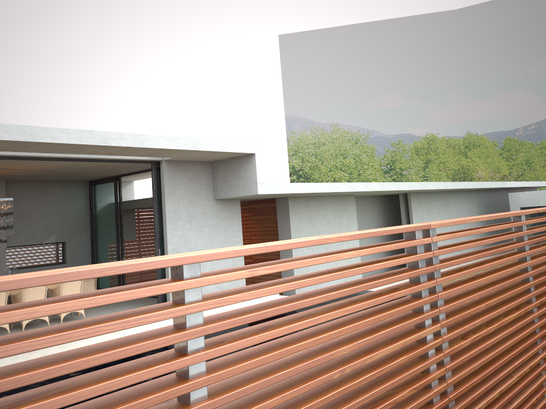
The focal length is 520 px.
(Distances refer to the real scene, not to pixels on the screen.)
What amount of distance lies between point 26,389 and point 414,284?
534 cm

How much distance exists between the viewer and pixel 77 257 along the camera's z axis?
15041mm

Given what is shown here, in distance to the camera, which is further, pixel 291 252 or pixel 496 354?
pixel 291 252

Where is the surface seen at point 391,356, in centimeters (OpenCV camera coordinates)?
(64, 82, 293)

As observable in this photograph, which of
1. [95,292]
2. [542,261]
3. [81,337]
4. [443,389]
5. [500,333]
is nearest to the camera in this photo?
[81,337]

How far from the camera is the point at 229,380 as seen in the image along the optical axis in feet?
6.98

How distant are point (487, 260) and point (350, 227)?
12.7m

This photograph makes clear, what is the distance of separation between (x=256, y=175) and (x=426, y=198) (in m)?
11.1

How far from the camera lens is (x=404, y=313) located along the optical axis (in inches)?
125

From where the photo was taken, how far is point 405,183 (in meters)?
16.6

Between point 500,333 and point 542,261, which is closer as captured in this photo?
point 500,333

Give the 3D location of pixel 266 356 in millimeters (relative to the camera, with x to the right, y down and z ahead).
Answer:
(-25, 599, 2126)

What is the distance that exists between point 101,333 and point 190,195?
34.7ft

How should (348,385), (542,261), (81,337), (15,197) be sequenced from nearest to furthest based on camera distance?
(81,337)
(348,385)
(542,261)
(15,197)

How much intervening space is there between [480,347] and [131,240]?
14002 mm

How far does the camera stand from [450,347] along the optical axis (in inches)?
132

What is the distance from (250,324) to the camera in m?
9.36

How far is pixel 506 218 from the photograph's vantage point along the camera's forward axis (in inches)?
1060

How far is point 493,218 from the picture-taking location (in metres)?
4.02

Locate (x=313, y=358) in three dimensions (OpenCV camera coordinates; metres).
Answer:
(0.18, 0.67, 2.36)

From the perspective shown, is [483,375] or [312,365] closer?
[312,365]

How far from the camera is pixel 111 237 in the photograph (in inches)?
576

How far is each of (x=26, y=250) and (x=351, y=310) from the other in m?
13.6
